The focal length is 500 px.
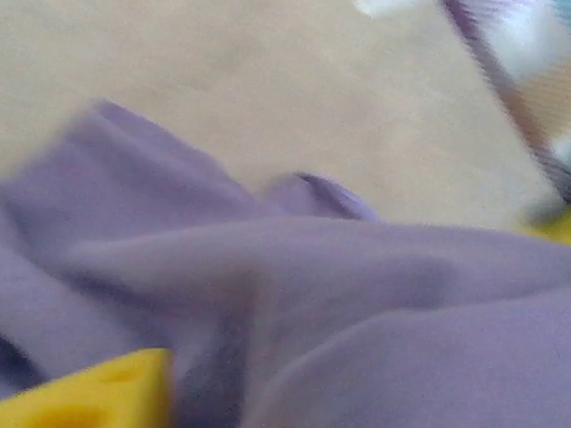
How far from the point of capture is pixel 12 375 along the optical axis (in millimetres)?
227

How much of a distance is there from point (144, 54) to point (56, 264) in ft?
0.615

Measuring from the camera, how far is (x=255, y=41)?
0.436 m

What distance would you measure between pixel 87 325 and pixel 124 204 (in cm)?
10.2

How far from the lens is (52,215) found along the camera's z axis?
289 mm

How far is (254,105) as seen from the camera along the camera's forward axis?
1.355 ft

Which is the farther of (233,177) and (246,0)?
(246,0)

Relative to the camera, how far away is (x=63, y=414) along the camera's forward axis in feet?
0.230

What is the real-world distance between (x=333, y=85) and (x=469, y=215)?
0.630 feet

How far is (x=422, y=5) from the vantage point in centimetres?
60.4

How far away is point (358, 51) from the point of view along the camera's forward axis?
510 mm

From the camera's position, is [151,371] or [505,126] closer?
[151,371]

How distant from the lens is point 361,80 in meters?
0.498

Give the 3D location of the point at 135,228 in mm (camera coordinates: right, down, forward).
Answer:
(-93, 9, 304)

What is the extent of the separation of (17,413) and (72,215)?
24.8cm

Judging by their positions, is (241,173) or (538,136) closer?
(241,173)

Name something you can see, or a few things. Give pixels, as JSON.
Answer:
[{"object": "shirt", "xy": [371, 326]}]

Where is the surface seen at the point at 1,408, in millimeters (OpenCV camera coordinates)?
(-40, 27, 68)
